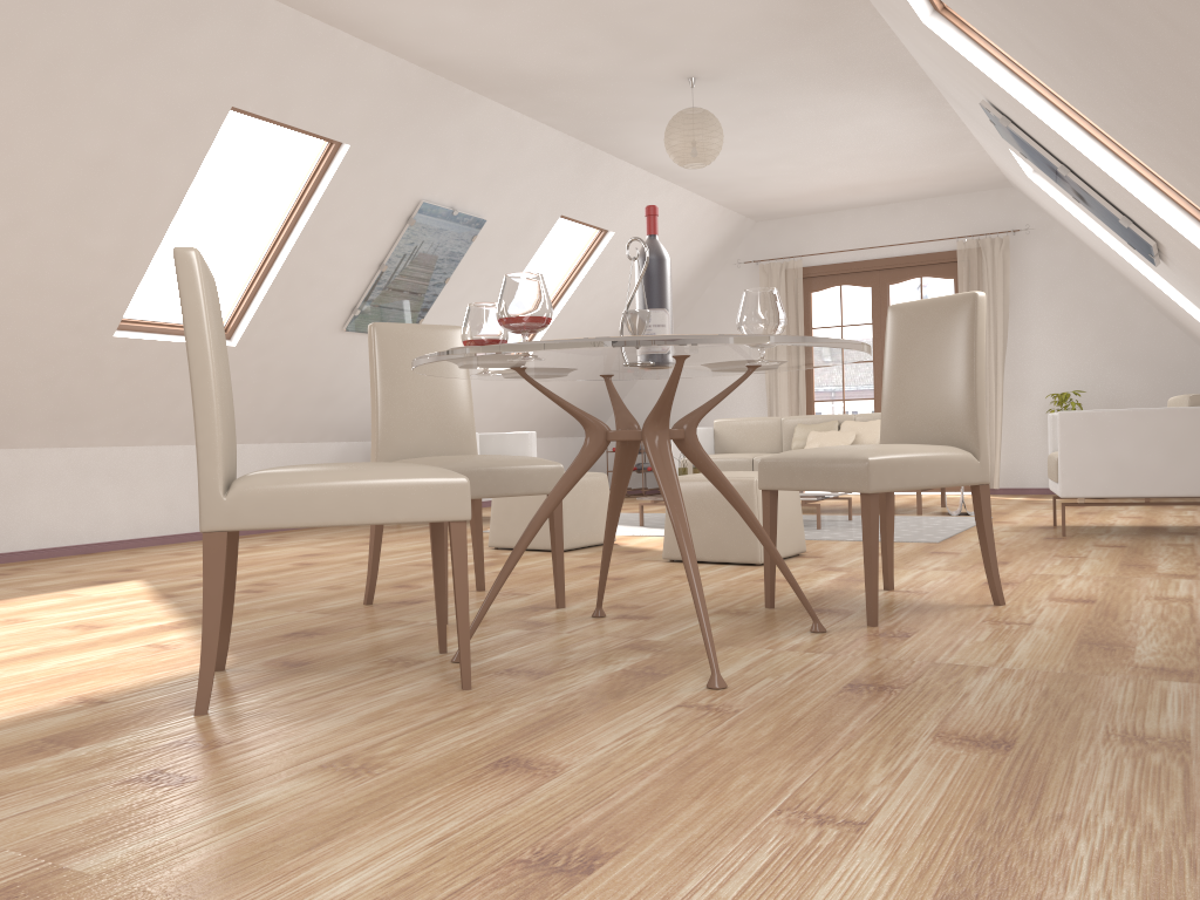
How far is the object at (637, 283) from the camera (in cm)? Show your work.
Endpoints: (630, 239), (622, 336)
Actual size ≈ 26.0 cm
Apparent size = √((630 − 622)² + (336 − 239)²) = 97 px
Focal length ≈ 1040 px
Distance = focal length × actual size / apparent size = 1040 × 26.0 / 97 = 278.8 cm
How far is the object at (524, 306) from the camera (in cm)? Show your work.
Endpoints: (525, 271), (524, 340)
Actual size ≈ 16.5 cm
Apparent size = √((525 − 524)² + (340 − 271)²) = 69 px
Distance = focal length × actual size / apparent size = 1040 × 16.5 / 69 = 248.7 cm
